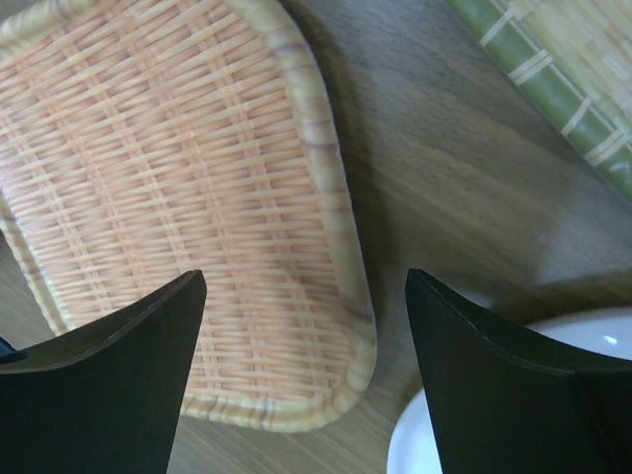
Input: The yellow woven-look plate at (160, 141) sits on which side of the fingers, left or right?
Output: From what I can see, left.
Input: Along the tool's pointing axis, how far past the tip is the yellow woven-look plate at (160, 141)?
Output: 57 millimeters forward.
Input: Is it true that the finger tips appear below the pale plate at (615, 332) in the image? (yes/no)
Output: No.
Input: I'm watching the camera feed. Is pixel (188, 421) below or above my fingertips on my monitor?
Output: In the photo, pixel (188, 421) is below the fingertips.
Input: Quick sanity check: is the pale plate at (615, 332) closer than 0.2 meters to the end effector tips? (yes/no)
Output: Yes
